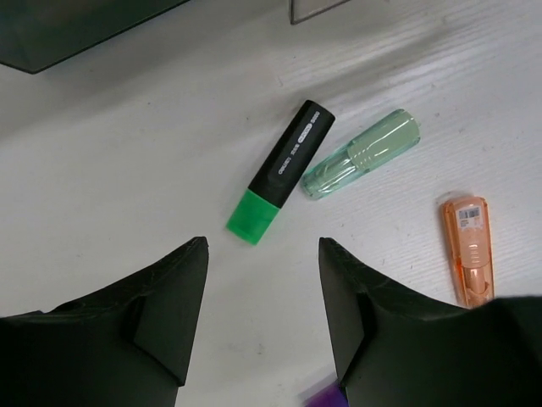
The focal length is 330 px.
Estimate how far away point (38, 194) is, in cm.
24.7
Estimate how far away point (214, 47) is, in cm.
22.7
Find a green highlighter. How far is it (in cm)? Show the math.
Pixel: (395, 133)
Edge pixels: (306, 193), (415, 121)
Apparent size = sqrt((415 - 306)^2 + (193 - 121)^2) = 131 px
Actual size: about 8.5 cm
Depth = focal length * actual size / apparent size = 330 * 8.5 / 131 = 21.4 cm
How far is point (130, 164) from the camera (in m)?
0.24
